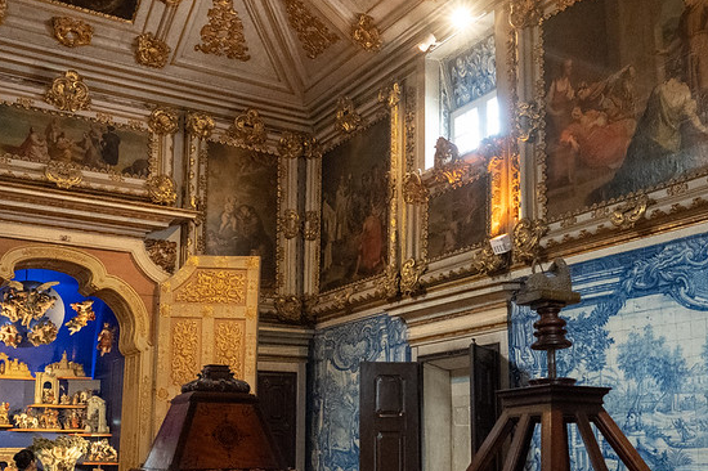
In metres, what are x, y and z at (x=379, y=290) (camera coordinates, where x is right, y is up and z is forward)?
(0.35, -0.77, 12.24)

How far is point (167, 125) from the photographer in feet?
44.6

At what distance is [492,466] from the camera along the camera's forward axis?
12.9 feet

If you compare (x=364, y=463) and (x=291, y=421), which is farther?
(x=291, y=421)

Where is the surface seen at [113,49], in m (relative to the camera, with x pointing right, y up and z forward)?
(-3.54, 2.73, 13.37)

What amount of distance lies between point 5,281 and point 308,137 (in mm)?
5314

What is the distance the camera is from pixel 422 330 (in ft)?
36.4

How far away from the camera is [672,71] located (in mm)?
8371

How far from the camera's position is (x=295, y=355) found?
13.9 metres

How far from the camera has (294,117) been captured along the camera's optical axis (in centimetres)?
1481

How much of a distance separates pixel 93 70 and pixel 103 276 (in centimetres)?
309

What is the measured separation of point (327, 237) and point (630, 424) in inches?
273

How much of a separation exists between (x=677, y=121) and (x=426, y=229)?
404 cm

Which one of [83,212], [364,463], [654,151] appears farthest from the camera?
[83,212]

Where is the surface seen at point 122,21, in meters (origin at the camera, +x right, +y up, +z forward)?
(-3.33, 3.08, 13.10)

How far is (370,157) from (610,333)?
222 inches

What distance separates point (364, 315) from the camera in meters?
12.7

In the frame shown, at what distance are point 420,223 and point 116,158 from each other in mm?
4772

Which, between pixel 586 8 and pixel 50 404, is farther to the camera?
pixel 50 404

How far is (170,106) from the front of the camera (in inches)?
542

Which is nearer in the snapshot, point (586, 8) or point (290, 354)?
point (586, 8)

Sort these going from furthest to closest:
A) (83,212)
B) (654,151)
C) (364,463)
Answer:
1. (83,212)
2. (364,463)
3. (654,151)

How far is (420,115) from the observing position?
12015mm
